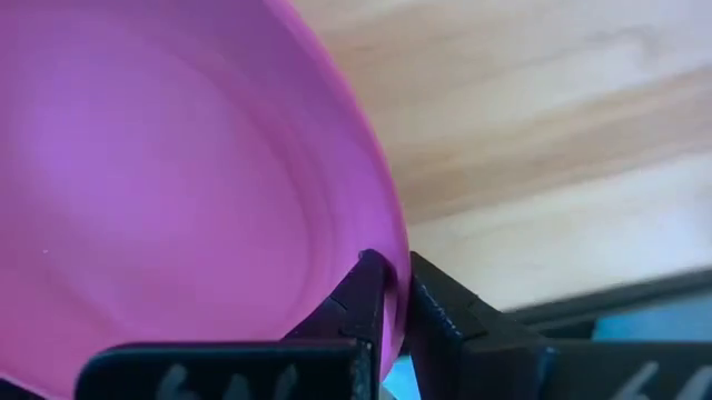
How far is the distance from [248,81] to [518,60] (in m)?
0.081

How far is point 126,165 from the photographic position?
120 mm

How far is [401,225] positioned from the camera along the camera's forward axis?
9.5 centimetres

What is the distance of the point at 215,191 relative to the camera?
124 millimetres

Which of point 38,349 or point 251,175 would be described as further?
point 38,349

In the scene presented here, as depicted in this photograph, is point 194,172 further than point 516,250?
No

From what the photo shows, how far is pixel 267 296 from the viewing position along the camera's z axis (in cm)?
14.3

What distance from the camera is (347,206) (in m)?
0.114

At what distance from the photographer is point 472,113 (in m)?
0.116

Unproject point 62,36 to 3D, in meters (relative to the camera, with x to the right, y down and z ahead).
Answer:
(-0.083, -0.047, 0.100)

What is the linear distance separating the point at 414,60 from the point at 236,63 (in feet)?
0.169

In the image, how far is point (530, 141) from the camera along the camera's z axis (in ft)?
0.400

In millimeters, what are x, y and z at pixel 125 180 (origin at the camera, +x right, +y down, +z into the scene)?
(-81, -8, 123)

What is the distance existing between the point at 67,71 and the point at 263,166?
0.205ft

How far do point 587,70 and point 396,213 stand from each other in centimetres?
7.6

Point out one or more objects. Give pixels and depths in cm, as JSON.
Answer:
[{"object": "round pink plate", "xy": [168, 189], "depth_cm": 12.4}]

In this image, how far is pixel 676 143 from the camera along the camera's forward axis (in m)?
0.124

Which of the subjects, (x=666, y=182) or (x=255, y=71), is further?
(x=666, y=182)
